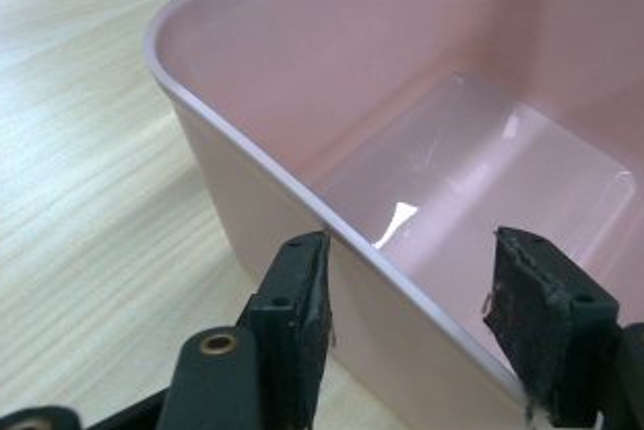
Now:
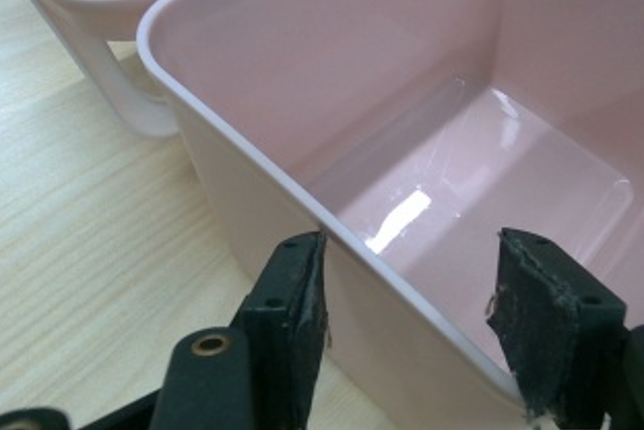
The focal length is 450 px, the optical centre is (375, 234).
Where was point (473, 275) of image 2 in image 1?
[479, 274]
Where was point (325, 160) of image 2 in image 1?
[328, 162]
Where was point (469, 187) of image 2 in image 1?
[473, 185]
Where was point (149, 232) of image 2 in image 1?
[155, 238]
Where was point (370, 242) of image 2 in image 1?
[374, 242]
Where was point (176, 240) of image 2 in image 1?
[182, 246]
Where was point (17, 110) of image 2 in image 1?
[20, 119]
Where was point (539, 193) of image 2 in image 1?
[543, 190]
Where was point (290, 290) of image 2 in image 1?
on the gripper
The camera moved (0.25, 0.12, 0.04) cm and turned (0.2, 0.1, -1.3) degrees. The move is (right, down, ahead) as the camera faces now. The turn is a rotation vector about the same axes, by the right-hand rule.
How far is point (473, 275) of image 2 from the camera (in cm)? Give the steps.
Match in image 1: (479, 274)
Lens distortion: small
With the camera's turn undone = (479, 274) rotated by (-0.2, -0.1, 1.3) degrees = (477, 278)
Parallax in x = 477 - 473 = 4 px, too small to triangulate
Depth by eye: about 23.3 cm
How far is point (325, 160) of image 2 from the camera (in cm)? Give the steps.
Match in image 1: (328, 162)
Lens distortion: small
With the camera's turn undone = (328, 162) rotated by (-0.2, -0.1, 1.3) degrees = (329, 163)
Parallax in x = 329 - 325 = 4 px, too small to triangulate
Depth by eye: about 25.1 cm
